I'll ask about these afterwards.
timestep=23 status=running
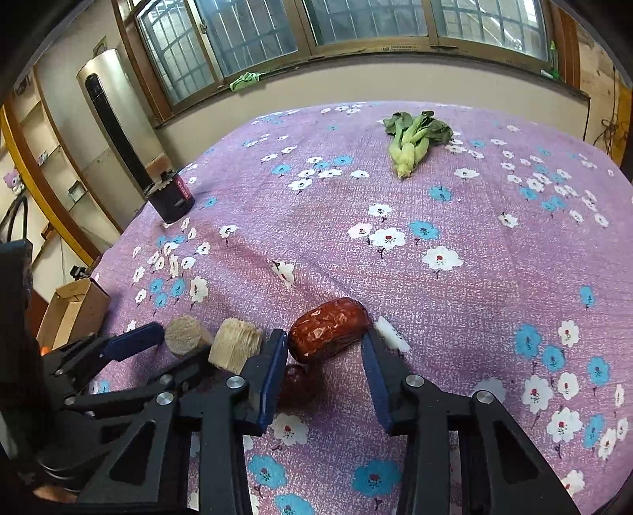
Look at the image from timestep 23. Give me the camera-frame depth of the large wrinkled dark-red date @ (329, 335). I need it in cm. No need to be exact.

12 centimeters

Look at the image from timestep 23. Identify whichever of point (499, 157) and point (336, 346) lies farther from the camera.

point (499, 157)

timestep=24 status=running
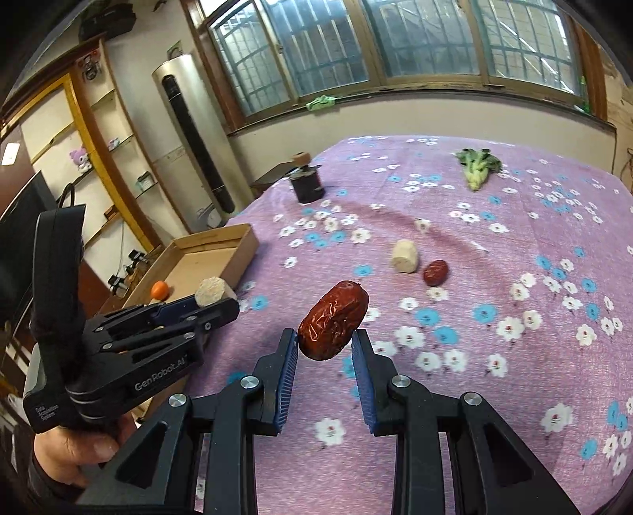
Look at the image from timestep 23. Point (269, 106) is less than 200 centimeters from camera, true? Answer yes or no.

yes

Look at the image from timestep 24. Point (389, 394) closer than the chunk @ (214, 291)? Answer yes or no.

yes

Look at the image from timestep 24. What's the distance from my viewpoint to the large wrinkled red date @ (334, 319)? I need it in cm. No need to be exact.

12 centimeters

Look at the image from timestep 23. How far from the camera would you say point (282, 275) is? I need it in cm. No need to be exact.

16 centimeters

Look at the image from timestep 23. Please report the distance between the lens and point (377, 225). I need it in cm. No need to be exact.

19 centimeters

